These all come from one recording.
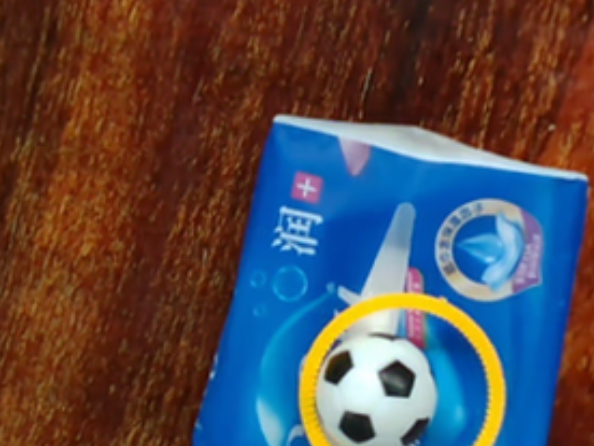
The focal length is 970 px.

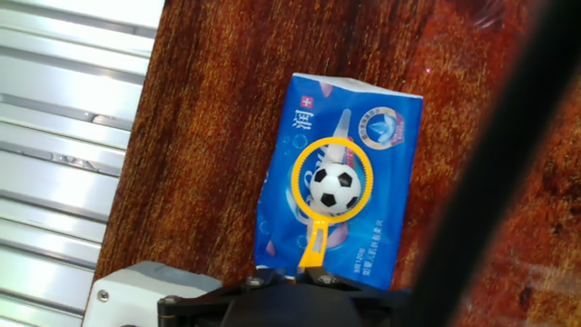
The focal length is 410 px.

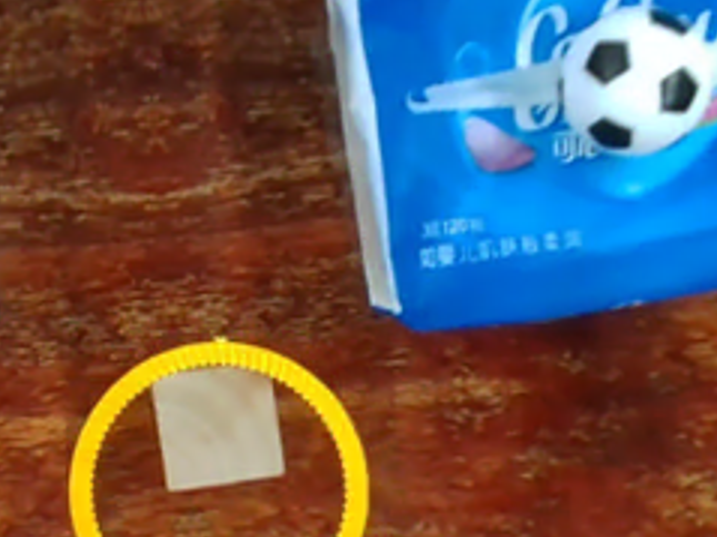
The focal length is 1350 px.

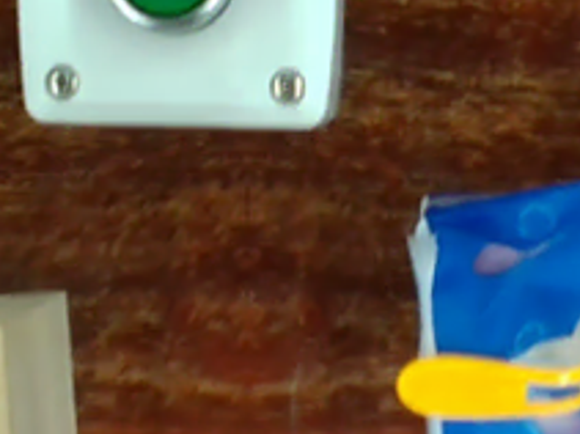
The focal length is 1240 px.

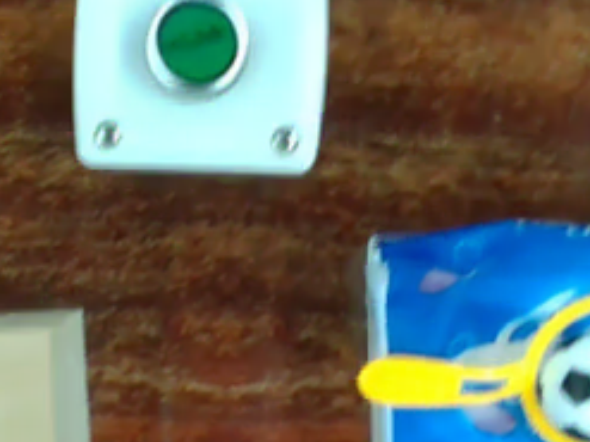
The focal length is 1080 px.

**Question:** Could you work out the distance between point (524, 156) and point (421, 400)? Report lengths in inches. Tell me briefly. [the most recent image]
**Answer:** Estimated: 4.6 inches.

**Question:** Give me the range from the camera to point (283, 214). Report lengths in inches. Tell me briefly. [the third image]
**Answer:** 14.9 inches, roughly.

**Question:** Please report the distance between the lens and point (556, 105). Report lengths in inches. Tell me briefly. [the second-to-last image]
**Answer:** It's roughly 13.9 inches from the lens.

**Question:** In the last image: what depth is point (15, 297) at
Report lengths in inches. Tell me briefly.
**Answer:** The camera is 15.0 inches from point (15, 297).

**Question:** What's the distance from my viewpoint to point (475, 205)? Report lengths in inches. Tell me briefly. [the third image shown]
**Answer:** About 13.6 inches from the camera.

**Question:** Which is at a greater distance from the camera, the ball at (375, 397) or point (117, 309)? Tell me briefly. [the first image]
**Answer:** Point (117, 309).

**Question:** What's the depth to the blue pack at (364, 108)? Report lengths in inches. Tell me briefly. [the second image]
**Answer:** The camera is 11.5 inches from the blue pack at (364, 108).

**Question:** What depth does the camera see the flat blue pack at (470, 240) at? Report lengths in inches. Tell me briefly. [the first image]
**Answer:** Looks like 11.2 inches.

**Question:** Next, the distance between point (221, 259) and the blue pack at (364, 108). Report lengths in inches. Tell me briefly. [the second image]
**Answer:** It's about 6.5 inches.

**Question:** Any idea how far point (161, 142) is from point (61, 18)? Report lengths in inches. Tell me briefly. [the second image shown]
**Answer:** Best guess: 5.4 inches.

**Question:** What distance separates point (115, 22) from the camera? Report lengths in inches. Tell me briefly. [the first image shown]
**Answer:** 13.5 inches, roughly.

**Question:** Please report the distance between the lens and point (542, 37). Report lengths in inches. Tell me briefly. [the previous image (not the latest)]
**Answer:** Approximately 13.9 inches.

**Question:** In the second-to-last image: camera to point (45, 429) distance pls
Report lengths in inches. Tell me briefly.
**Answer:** I'd say 13.4 inches.

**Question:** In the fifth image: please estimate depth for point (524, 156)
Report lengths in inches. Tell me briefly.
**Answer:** The camera is 15.4 inches from point (524, 156).

